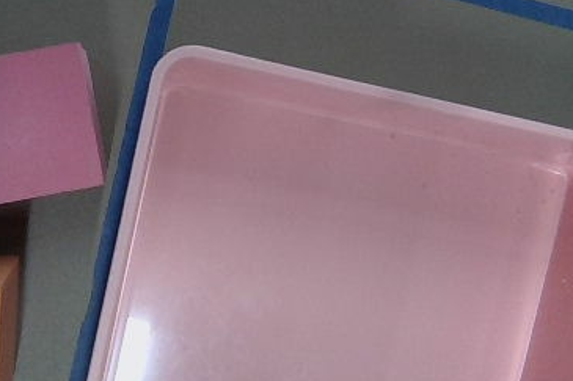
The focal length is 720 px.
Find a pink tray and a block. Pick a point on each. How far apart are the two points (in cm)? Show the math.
Pink tray: pixel (399, 314), depth ~ 38.2 cm
Block: pixel (18, 113), depth ~ 29.5 cm
Difference across the image ~ 20.5 cm
Depth difference = 38.2 - 29.5 = 8.7 cm
Straight-line distance = sqrt(difference across the image**2 + depth difference**2) = sqrt(20.5**2 + 8.7**2) = 22.3 cm
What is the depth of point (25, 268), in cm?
35.8
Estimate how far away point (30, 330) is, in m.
0.361
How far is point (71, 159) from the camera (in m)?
0.299
